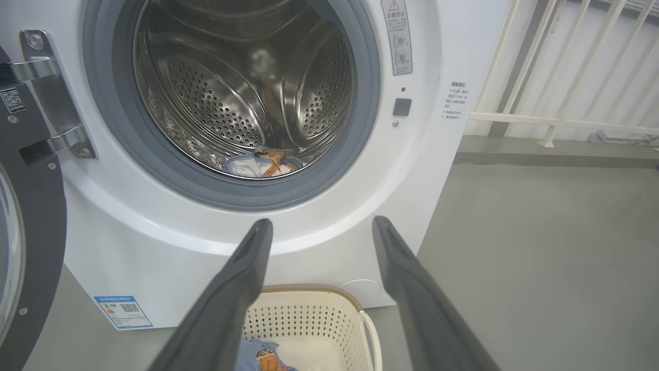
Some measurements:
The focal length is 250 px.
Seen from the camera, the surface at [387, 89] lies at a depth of 0.30 m.
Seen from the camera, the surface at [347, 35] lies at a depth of 0.26 m.
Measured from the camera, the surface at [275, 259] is 0.38 m away.
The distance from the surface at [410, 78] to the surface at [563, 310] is 0.65 m.
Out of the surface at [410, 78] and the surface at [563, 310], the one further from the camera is the surface at [563, 310].
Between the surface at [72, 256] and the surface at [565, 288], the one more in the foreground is the surface at [72, 256].
